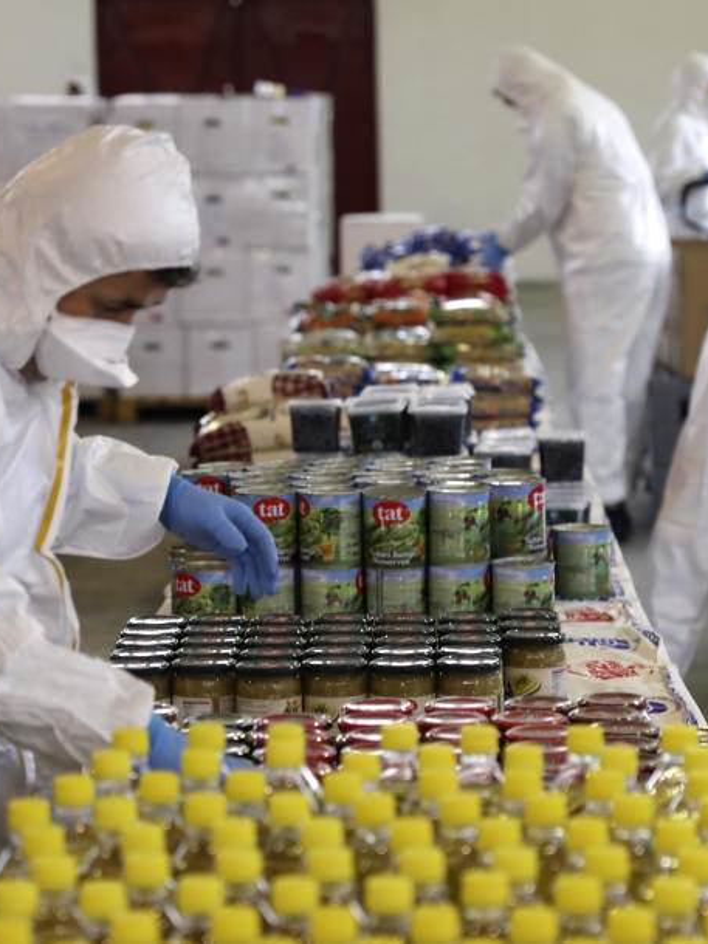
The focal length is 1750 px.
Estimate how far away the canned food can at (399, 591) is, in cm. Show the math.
Edges: (365, 590), (425, 590)
True size ≈ 10.7 cm
Size in the image = 425 − 365 = 60 px
Depth = focal length × true size / size in the image = 1750 × 10.7 / 60 = 312.1 cm
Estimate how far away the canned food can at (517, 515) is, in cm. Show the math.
Edges: (517, 472), (517, 557)
True size ≈ 15.6 cm
Size in the image = 557 − 472 = 85 px
Depth = focal length × true size / size in the image = 1750 × 15.6 / 85 = 321.2 cm
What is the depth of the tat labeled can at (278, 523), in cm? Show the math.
Edges: (240, 486), (294, 563)
True size ≈ 16.8 cm
Size in the image = √((294 − 240)² + (563 − 486)²) = 94 px
Depth = focal length × true size / size in the image = 1750 × 16.8 / 94 = 312.8 cm
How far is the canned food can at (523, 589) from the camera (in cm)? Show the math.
Edges: (491, 585), (555, 585)
True size ≈ 11.4 cm
Size in the image = 555 − 491 = 64 px
Depth = focal length × true size / size in the image = 1750 × 11.4 / 64 = 311.7 cm
